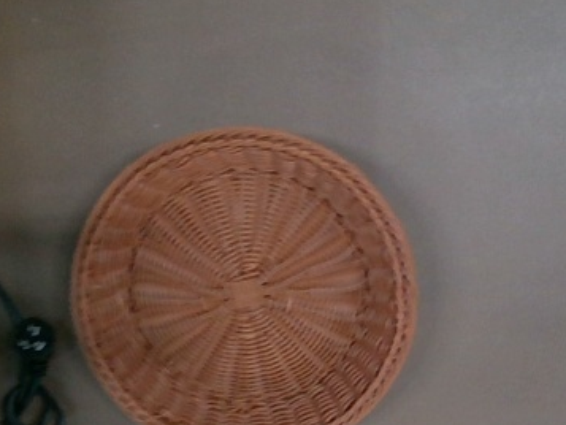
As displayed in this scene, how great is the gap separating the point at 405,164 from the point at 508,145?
0.090m

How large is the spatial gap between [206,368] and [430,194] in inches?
10.27

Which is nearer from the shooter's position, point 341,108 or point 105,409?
point 341,108

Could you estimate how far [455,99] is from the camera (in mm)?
541

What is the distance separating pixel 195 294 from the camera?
0.562m

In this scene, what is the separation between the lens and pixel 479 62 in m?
0.536

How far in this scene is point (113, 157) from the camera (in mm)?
560

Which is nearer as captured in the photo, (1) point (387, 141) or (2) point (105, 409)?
(1) point (387, 141)

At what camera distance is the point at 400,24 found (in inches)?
21.07

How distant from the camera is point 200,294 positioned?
0.562m

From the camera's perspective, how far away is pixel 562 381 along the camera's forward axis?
22.39 inches

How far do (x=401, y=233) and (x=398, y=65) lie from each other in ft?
0.478

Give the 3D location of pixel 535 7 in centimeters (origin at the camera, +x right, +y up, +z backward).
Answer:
(20.9, 16.9, -52.9)

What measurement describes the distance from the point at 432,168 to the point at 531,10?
0.494ft

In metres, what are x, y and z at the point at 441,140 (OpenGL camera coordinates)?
(0.138, 0.062, -0.546)

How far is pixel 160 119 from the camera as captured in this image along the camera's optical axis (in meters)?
0.553
